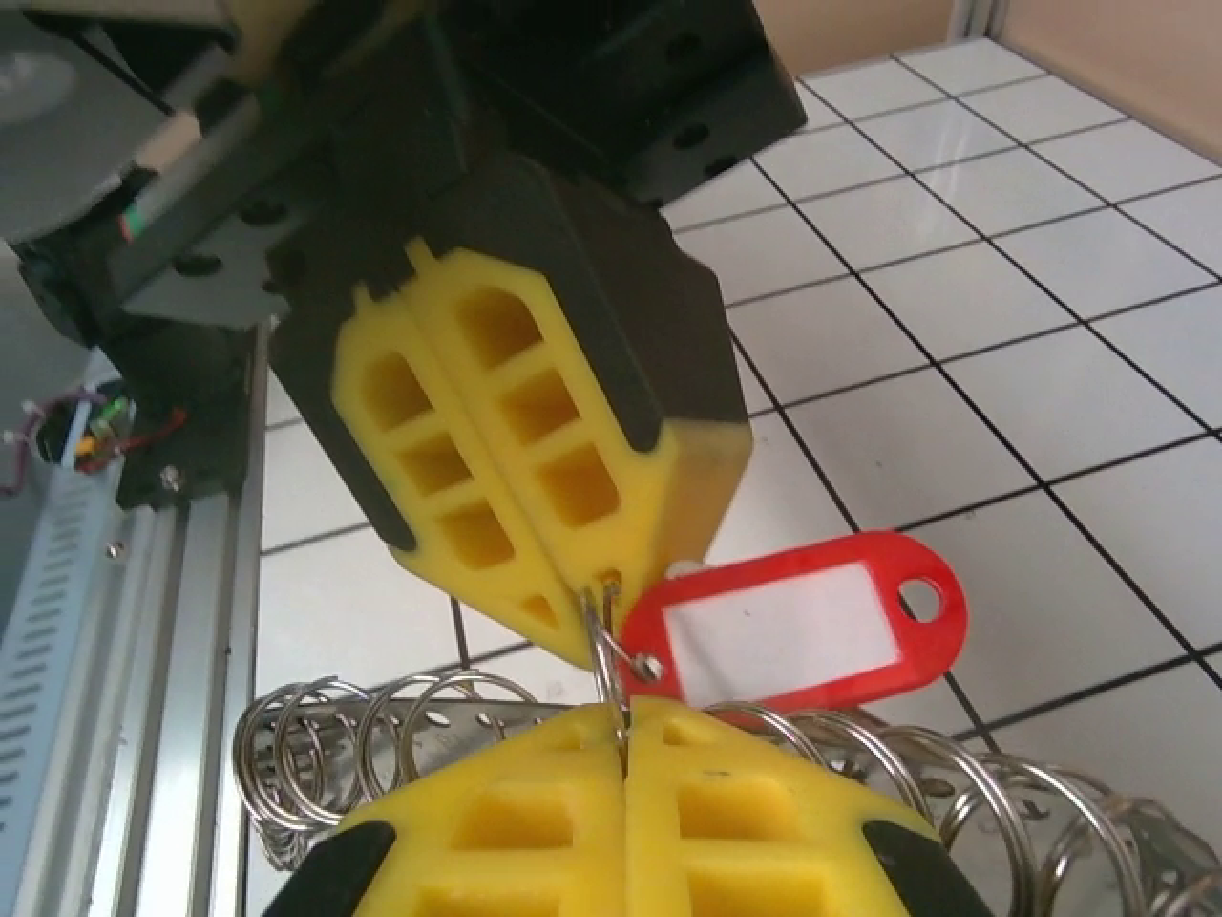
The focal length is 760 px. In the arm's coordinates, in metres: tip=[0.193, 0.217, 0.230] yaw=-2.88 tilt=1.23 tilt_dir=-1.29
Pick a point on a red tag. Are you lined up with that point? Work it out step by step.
Red tag: at (804, 629)
Where the gripper would land if lowered straight down: below the picture
Error right in the picture ≈ 0.024 m
Error up in the picture ≈ 0.014 m
Picture right, in the arm's axes = (cos(yaw), sin(yaw)) = (cos(-2.88), sin(-2.88)) = (-0.966, -0.259)
Picture up, in the arm's axes = (-sin(yaw), cos(yaw)) = (0.259, -0.966)
Move = error right × picture right + error up × picture up = 0.024 × (-0.966, -0.259) + 0.014 × (0.259, -0.966) = (-0.020, -0.020) m
New position = tip + move = (0.193, 0.217) + (-0.020, -0.020) = (0.173, 0.197) m
Length of the move = √((-0.020)² + (-0.020)²) = 0.028 m
Lined up (within 0.02 m)? 0.028 ≥ 0.02, so no
